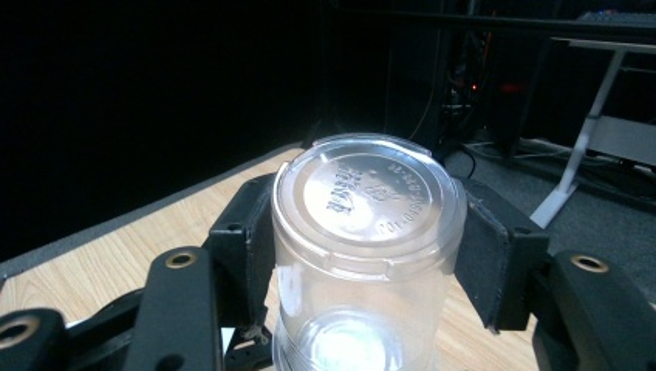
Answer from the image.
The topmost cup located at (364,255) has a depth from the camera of 8 cm.
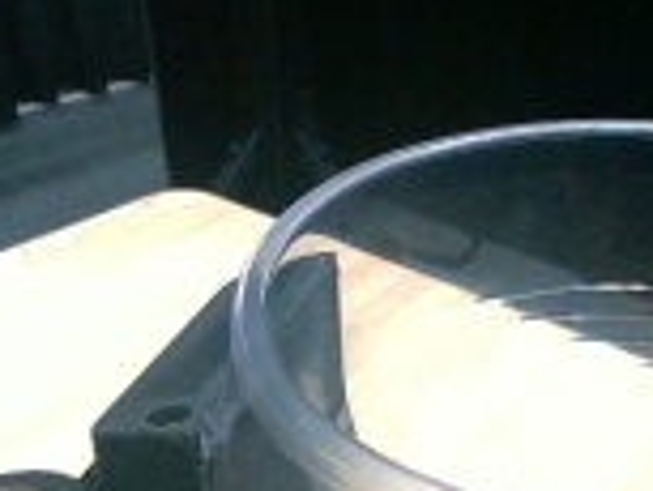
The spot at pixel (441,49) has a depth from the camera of 127 cm.
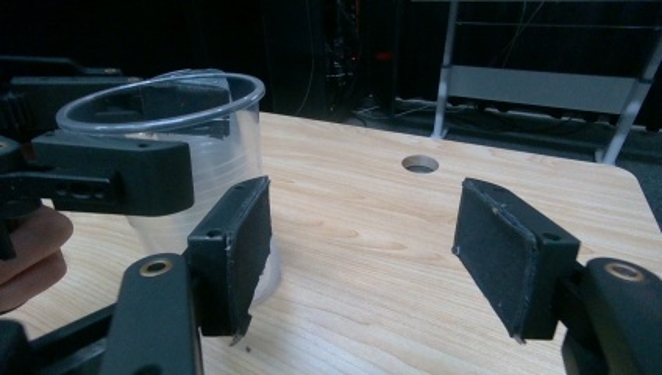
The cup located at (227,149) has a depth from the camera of 16 cm.
